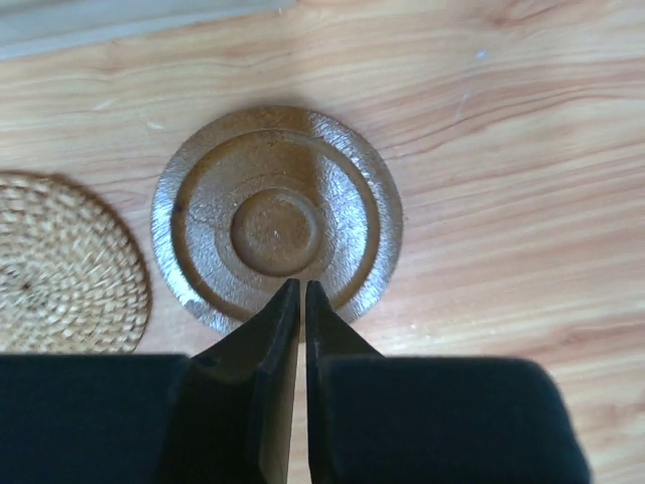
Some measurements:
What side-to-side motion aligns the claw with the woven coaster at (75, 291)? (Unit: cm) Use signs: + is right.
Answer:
-10.6
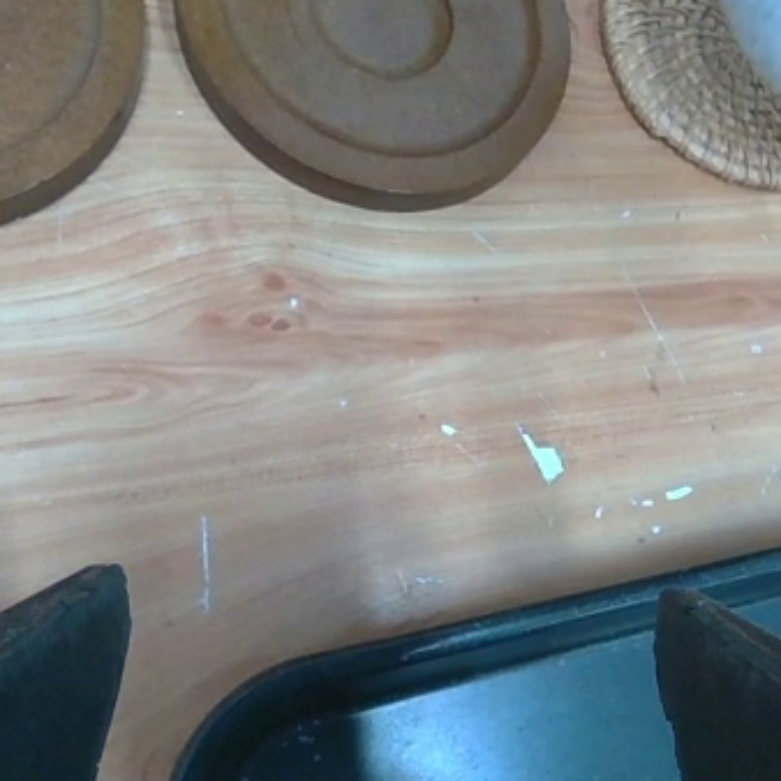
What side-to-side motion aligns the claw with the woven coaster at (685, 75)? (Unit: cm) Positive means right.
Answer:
+8.5
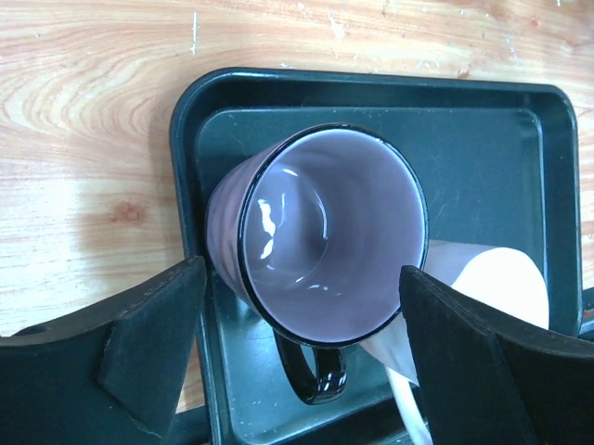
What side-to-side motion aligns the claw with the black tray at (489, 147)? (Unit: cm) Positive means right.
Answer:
+15.4
